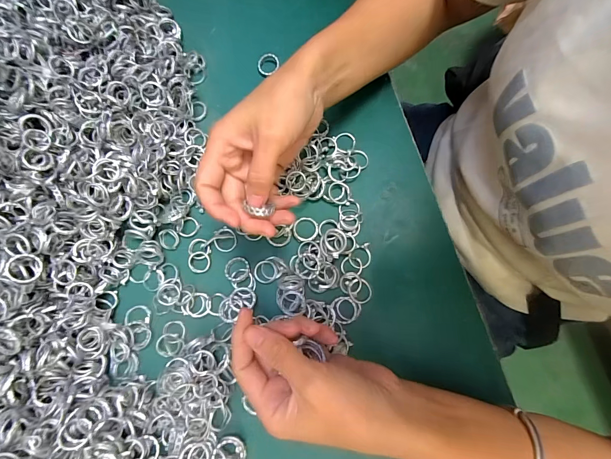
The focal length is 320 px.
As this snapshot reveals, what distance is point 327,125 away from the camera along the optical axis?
32.6 cm

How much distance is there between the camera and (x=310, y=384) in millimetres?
173

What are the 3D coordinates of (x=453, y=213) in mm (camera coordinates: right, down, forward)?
(180, -19, 382)

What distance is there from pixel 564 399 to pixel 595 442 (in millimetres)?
835

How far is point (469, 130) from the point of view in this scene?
1.149 feet

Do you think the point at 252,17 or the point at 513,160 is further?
the point at 252,17

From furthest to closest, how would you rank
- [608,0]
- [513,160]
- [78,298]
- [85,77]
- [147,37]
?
[147,37] > [85,77] > [78,298] > [513,160] > [608,0]

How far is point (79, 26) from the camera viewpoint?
12.28 inches

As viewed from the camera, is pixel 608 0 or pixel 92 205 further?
pixel 92 205

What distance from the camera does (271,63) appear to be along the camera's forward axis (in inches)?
13.79

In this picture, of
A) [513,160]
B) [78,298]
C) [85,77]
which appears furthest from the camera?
[85,77]

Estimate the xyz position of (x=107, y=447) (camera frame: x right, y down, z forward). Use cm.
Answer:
(-14.1, 15.5, 22.5)

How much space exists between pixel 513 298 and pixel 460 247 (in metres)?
0.082

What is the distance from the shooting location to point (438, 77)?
3.464 ft

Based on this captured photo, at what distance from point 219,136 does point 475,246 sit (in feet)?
1.020

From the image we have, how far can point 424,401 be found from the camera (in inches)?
7.85

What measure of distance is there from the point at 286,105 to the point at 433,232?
0.183 meters

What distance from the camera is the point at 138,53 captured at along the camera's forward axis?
33.3 cm

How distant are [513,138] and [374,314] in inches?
6.92

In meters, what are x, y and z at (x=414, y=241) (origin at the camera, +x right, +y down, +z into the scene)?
(0.103, 0.011, 0.298)

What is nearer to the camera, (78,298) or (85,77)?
(78,298)

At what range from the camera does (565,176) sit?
0.196 metres

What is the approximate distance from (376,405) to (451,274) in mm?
159
